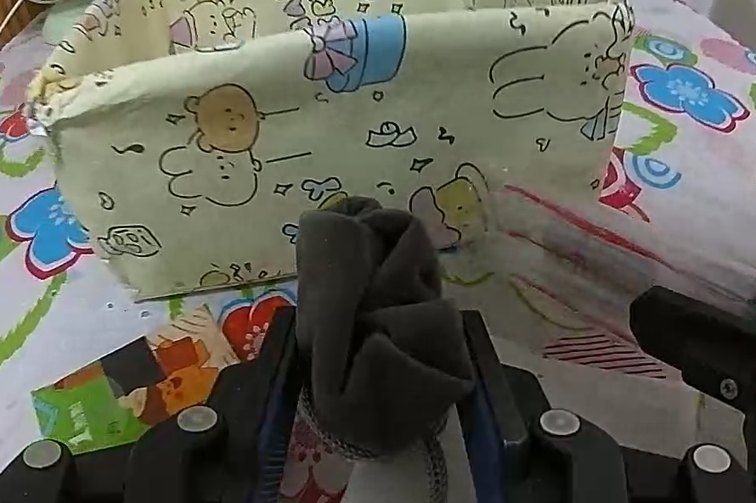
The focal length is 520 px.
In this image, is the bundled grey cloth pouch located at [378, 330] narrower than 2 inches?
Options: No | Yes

Yes

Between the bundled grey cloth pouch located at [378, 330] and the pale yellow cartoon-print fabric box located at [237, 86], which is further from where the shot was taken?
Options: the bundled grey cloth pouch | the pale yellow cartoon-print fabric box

the pale yellow cartoon-print fabric box

